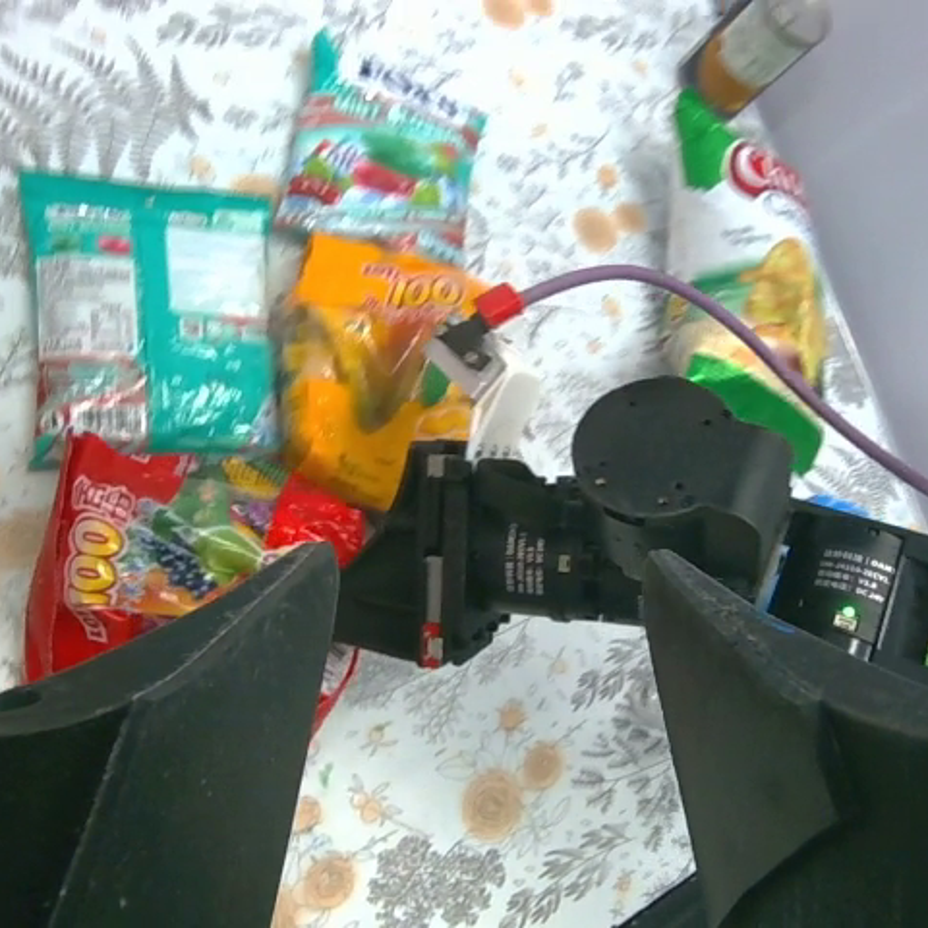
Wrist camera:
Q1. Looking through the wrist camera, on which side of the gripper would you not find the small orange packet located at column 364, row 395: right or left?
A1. right

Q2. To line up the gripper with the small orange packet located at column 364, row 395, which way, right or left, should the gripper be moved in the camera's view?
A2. left

